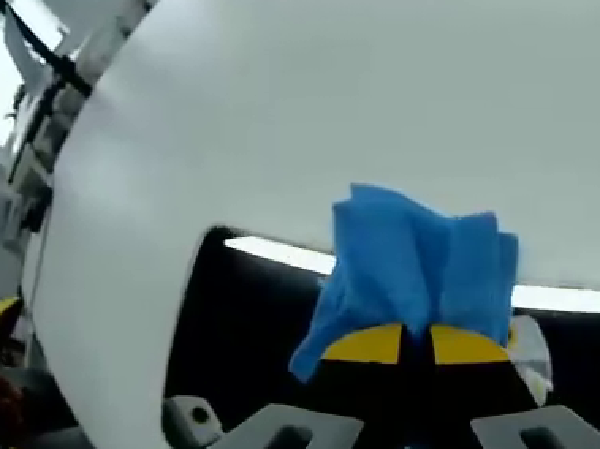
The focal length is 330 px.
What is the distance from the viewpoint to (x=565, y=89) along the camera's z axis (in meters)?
0.123

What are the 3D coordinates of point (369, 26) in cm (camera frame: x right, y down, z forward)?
(4.5, -14.9, 21.5)

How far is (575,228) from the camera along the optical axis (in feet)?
0.348

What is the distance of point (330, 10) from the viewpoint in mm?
250

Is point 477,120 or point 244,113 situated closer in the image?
point 477,120

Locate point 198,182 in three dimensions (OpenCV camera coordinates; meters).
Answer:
(-0.079, -0.029, 0.247)

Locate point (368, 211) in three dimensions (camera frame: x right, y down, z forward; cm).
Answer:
(2.7, -0.5, 13.1)

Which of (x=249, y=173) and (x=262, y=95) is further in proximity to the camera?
(x=262, y=95)

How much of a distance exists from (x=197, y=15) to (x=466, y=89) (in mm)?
450

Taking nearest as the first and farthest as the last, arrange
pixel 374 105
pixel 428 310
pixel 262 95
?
1. pixel 428 310
2. pixel 374 105
3. pixel 262 95

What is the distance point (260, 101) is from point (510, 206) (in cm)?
19.1

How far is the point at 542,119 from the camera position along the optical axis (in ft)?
0.417

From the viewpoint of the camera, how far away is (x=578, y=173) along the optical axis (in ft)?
0.362

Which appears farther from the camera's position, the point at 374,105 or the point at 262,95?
the point at 262,95

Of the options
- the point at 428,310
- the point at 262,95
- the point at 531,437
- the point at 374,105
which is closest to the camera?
the point at 531,437

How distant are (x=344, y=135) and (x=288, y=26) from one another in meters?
0.158

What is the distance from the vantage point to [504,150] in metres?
0.134

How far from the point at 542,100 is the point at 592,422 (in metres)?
0.160

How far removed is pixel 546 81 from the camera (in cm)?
13.0

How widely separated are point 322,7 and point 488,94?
190 mm

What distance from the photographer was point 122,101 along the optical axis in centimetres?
43.9

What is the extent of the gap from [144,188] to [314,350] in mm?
234

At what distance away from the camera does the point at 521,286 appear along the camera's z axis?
0.109 metres
